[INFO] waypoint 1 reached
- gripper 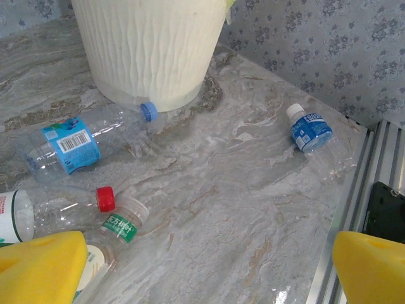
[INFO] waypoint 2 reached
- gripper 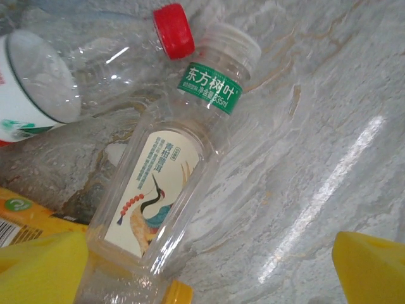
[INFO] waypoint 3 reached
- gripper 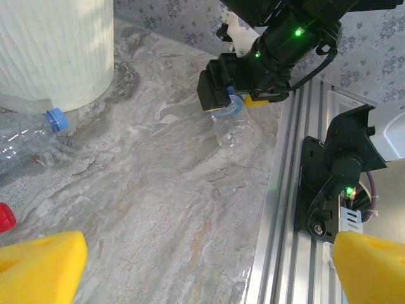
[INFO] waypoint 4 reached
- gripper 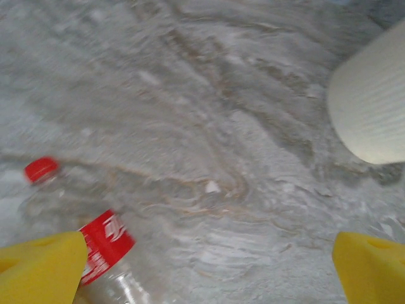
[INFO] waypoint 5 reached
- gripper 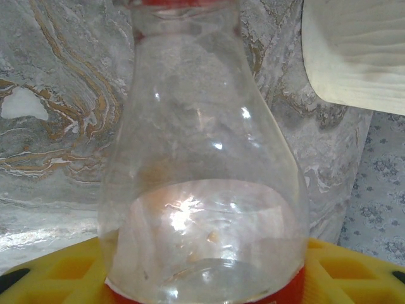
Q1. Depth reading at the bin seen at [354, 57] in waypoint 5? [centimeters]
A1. ~24.9 centimeters

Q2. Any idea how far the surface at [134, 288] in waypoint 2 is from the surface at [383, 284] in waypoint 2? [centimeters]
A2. ~14.8 centimeters

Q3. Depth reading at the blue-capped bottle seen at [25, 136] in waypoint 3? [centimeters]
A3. ~35.9 centimeters

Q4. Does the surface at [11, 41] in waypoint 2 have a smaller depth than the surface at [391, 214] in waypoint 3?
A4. Yes

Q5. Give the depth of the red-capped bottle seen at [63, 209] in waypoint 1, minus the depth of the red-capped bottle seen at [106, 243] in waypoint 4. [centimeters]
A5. 9.8 centimeters

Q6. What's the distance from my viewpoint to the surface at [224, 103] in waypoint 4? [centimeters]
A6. ~39.1 centimeters

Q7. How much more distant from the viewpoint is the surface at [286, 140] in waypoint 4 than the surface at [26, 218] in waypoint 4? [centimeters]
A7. ~15.7 centimeters

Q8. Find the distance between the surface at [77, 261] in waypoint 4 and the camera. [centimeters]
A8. ~8.9 centimeters

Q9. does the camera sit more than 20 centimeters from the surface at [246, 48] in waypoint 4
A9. Yes

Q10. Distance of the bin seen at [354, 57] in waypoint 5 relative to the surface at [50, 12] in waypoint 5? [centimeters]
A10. ~26.3 centimeters

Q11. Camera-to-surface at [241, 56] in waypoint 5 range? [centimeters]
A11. ~23.1 centimeters

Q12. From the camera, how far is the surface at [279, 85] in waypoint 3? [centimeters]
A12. ~35.0 centimeters

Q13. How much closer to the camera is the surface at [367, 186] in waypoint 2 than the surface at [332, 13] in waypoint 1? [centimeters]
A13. 33.5 centimeters

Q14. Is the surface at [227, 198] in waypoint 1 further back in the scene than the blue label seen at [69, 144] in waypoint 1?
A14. Yes

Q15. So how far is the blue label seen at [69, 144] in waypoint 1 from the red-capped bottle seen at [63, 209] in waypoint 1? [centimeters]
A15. ~8.9 centimeters

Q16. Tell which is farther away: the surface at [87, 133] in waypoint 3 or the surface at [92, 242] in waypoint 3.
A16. The surface at [87, 133] in waypoint 3

